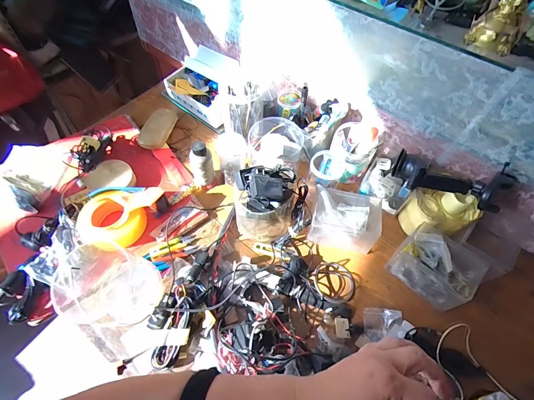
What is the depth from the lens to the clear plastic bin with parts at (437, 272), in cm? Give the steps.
Edge pixels: (401, 243), (475, 294)
Actual size across the line of sight ≈ 17.7 cm
Size in the image = √((475 - 401)² + (294 - 243)²) = 90 px
Focal length ≈ 300 px
Depth = focal length × actual size / size in the image = 300 × 17.7 / 90 = 59.0 cm
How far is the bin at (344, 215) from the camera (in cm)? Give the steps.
Edge pixels: (312, 214), (382, 229)
Actual size across the line of sight ≈ 15.2 cm
Size in the image = √((382 - 312)² + (229 - 214)²) = 72 px
Depth = focal length × actual size / size in the image = 300 × 15.2 / 72 = 63.3 cm
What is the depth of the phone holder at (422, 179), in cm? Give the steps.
Edge pixels: (391, 168), (515, 183)
Actual size across the line of sight ≈ 24.5 cm
Size in the image = √((515 - 391)² + (183 - 168)²) = 125 px
Depth = focal length × actual size / size in the image = 300 × 24.5 / 125 = 58.8 cm
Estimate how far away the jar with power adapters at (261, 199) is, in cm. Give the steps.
Edge pixels: (264, 166), (264, 242)
Actual size across the line of sight ≈ 15.7 cm
Size in the image = 242 - 166 = 76 px
Depth = focal length × actual size / size in the image = 300 × 15.7 / 76 = 62.0 cm
